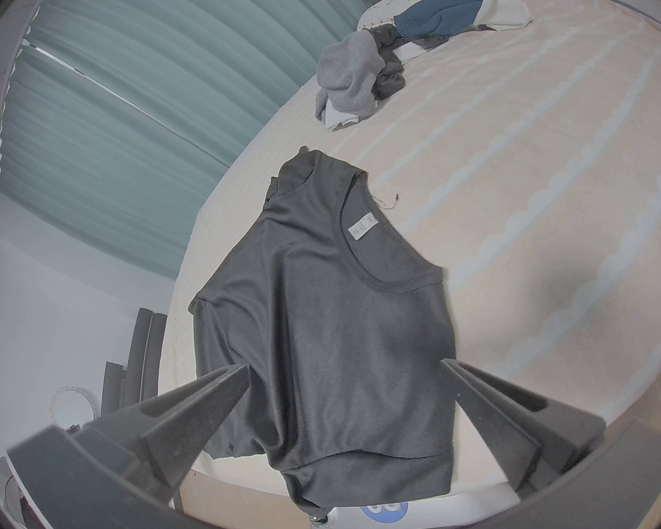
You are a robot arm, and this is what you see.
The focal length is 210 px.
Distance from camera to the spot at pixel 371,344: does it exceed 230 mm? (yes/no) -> no
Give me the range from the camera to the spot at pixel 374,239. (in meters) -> 0.216 m
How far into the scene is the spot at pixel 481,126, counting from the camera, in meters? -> 0.172 m
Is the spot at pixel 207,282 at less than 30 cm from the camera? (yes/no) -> no
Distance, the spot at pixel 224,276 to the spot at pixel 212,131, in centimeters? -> 136.4 cm
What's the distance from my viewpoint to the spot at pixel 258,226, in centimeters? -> 42.3 cm
